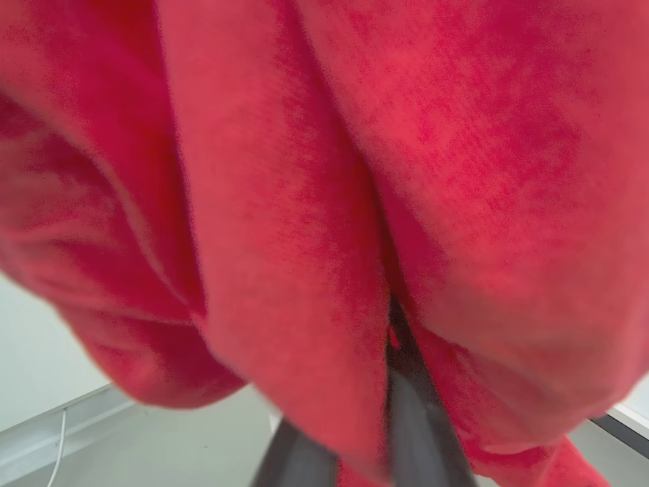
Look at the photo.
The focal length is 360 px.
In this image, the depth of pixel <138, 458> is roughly 25.0 inches.
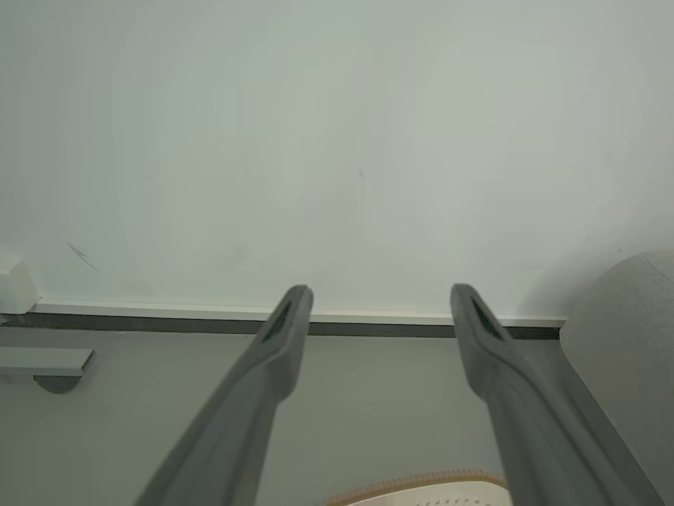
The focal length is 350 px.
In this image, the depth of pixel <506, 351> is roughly 2.8 inches.
